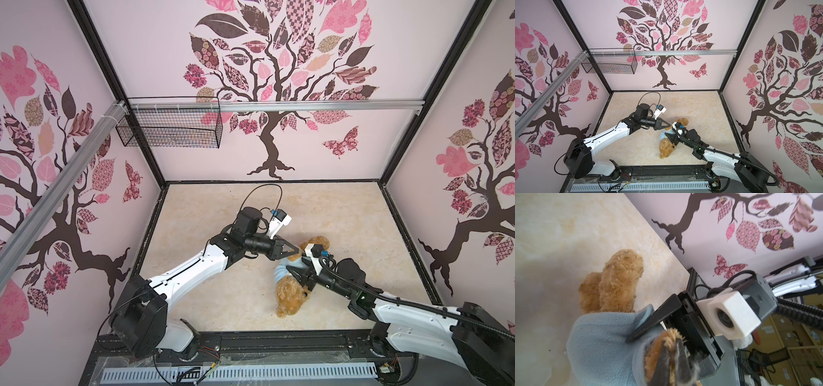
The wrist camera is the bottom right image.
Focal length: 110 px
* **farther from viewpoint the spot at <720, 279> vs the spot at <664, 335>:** the spot at <720, 279>
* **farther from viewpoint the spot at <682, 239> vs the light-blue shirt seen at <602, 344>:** the spot at <682, 239>
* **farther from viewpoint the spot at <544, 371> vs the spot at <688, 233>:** the spot at <688, 233>
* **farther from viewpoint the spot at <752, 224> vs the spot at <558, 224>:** the spot at <752, 224>
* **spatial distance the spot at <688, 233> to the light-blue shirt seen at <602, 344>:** 59.5 cm
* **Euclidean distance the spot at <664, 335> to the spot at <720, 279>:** 69.6 cm
